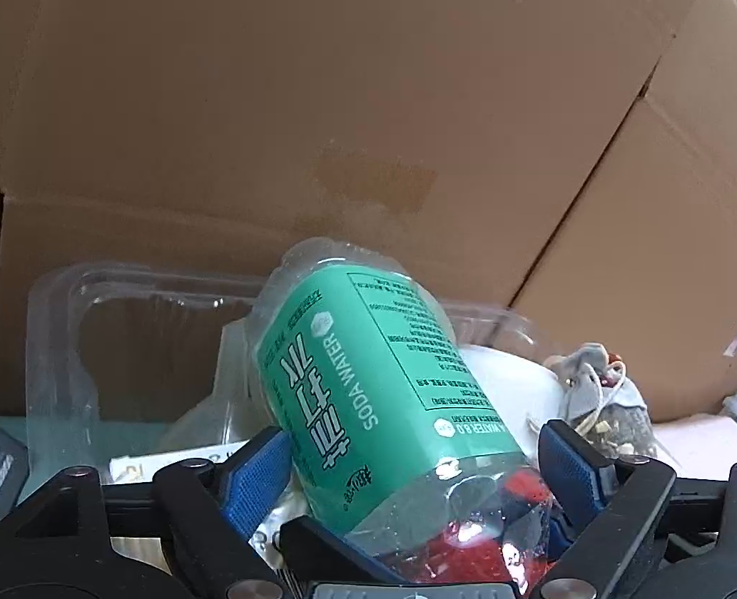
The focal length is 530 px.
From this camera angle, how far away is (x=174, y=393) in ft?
0.843

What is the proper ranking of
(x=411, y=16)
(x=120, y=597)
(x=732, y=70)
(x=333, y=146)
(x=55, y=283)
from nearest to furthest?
(x=120, y=597)
(x=55, y=283)
(x=411, y=16)
(x=333, y=146)
(x=732, y=70)

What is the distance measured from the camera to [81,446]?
0.137 meters

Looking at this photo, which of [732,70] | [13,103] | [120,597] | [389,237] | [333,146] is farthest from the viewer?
[732,70]

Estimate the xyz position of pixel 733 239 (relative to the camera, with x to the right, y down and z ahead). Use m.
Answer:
(0.420, -0.072, 0.512)

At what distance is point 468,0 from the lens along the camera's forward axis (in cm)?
22.3

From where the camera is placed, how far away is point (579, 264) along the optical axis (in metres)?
0.400

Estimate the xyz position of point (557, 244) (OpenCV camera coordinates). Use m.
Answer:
(0.138, -0.041, 0.374)

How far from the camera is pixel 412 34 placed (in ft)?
0.736

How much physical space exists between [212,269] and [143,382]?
6.5cm

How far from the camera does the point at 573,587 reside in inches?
2.33

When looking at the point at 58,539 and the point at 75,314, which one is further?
the point at 75,314

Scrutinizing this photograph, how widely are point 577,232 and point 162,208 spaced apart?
0.953 feet

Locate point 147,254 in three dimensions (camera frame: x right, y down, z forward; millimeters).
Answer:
(-103, -21, 232)

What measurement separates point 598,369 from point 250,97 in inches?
8.50

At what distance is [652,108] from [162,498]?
1.258 ft

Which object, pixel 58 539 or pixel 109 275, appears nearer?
pixel 58 539

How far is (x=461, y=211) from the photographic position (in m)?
0.312

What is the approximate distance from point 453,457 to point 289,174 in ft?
0.550

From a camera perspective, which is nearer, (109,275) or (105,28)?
(105,28)

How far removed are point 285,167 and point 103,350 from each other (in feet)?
0.389

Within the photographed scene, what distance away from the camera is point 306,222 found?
0.873ft

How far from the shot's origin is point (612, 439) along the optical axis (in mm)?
235
